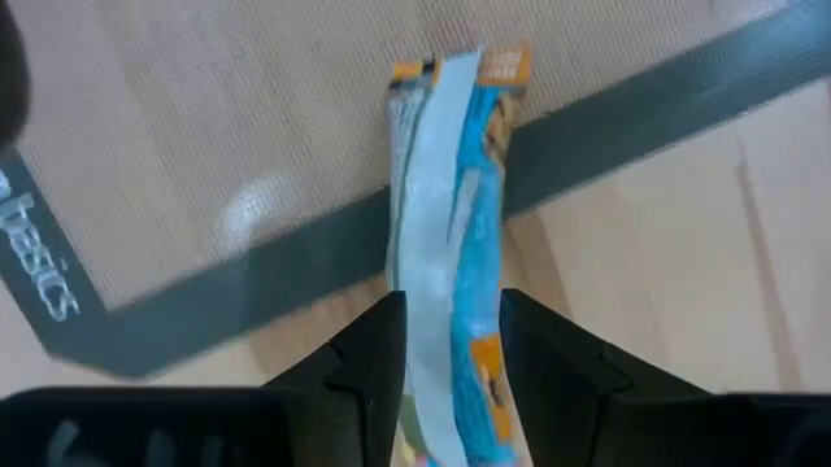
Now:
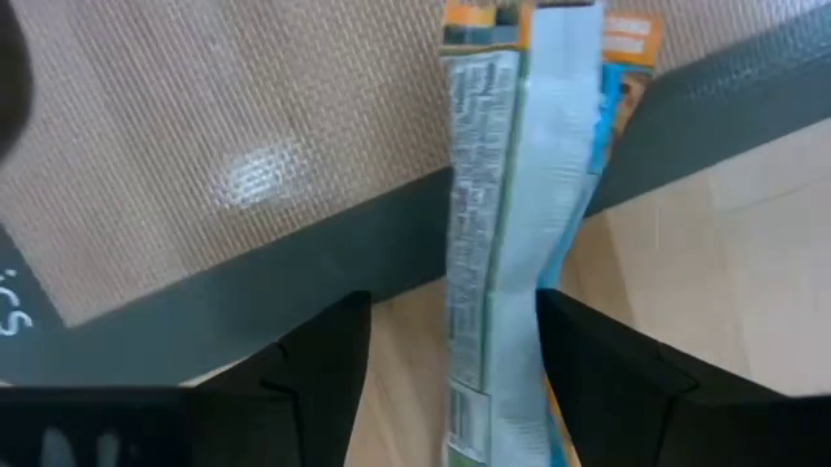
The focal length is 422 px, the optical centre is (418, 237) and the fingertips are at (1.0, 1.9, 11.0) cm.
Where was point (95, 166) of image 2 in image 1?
[134, 176]
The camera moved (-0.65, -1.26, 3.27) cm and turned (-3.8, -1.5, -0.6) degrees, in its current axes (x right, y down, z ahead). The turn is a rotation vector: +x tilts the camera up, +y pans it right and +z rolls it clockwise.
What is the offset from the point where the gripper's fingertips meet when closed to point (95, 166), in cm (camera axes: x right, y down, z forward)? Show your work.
Match in image 1: (134, 176)
Lens distortion: small
Without the rotation = (134, 176) rotated by (3.8, 1.5, 0.6) degrees = (147, 145)
Parallax in x = 147 - 95 = 52 px
Pixels from centre = 147 - 418 = -271 px
Depth = (focal length * move right - pixels from centre * move ahead) / parallax = (422 * (-0.65) - (-271) * 3.27) / 52 = (-274.3 - (-886.17)) / 52 = 611.87 / 52 = 11.8 cm
Right of the camera ~ -9.2 cm
Down from the camera ~ -2.0 cm
Offset = (right, down, depth) - fingertips = (-9.2, -2.0, 11.8) - (1.0, 1.9, 11.0) = (-10.2, -3.9, 0.8) cm
Between the fingers? no
